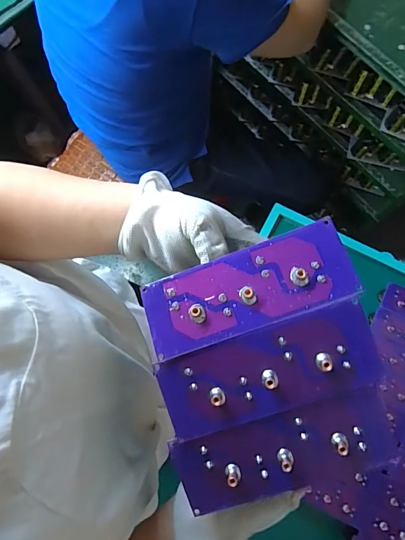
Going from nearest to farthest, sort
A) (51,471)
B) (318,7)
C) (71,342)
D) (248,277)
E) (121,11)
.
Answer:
(51,471), (71,342), (248,277), (121,11), (318,7)

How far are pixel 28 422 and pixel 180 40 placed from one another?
568 millimetres

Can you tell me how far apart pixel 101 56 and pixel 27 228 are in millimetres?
394

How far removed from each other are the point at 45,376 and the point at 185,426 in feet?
0.316

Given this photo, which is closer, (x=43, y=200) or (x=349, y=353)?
(x=349, y=353)

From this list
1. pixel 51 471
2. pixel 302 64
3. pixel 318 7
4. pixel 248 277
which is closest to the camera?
pixel 51 471

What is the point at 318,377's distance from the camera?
226mm

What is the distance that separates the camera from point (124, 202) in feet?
0.989

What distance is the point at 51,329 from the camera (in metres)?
0.208

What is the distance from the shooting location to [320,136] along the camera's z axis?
966 mm

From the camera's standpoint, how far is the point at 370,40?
0.652 meters

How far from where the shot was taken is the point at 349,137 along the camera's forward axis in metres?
0.862

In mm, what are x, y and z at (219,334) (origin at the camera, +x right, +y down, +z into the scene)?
(11, 42, 236)

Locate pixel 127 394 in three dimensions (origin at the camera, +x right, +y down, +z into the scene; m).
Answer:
(-0.058, 0.097, 0.286)

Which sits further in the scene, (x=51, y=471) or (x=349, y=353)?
(x=349, y=353)

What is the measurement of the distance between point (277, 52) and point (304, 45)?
0.048m

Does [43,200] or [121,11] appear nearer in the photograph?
[43,200]

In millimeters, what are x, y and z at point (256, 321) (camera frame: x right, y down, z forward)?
(35, 33, 234)

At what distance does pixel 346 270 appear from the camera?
23.0 cm

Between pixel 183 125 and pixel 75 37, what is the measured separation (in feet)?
0.871

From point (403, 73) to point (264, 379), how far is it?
660mm

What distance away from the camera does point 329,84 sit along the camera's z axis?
76.4cm

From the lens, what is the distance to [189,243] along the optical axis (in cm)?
26.9
